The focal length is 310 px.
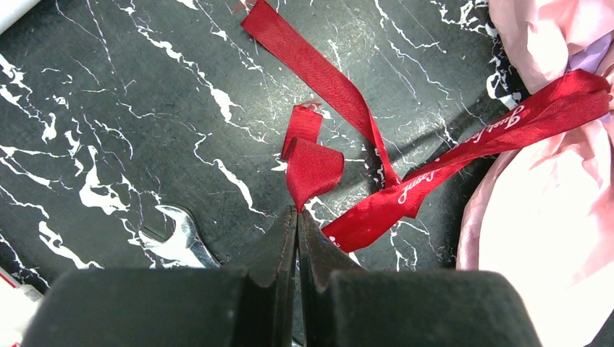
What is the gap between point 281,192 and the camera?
0.262 m

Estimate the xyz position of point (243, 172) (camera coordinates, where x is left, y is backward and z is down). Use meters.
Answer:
(0.047, -0.258, -0.003)

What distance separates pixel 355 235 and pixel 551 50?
7.89 inches

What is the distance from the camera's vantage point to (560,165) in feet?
0.755

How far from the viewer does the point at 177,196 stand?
256mm

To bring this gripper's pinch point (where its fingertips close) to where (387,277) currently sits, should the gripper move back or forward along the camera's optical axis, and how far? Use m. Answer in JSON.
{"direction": "back", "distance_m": 0.116}

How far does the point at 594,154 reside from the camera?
0.736 feet

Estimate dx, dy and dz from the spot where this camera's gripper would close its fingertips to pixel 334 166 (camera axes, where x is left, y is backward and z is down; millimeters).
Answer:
(-17, 7, -22)

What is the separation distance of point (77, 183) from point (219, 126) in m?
0.122

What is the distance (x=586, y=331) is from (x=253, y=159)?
0.991ft

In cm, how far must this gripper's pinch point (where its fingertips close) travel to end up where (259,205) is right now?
11.7

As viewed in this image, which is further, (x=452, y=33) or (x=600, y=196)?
(x=452, y=33)

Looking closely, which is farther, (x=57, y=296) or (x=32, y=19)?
(x=32, y=19)

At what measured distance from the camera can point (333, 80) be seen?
0.839ft

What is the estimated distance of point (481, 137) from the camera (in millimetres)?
241

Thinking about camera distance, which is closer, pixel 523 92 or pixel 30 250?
pixel 30 250

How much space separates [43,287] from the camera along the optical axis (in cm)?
25.4

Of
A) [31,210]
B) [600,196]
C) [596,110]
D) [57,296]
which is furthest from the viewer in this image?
[31,210]

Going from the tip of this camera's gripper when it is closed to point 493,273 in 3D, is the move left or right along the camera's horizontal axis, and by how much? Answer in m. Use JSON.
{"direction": "right", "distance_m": 0.024}

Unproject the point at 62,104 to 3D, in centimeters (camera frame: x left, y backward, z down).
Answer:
(18.6, -24.1, -5.6)

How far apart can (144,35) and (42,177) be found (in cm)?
13.9

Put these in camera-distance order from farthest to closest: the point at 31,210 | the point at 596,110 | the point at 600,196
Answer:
the point at 31,210 → the point at 600,196 → the point at 596,110

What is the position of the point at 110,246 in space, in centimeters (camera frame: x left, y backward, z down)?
(15.7, -25.5, 5.7)

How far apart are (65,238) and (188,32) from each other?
194 millimetres

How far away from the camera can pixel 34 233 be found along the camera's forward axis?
0.817 feet

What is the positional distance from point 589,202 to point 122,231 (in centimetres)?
35.8

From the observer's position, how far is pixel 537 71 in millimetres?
236
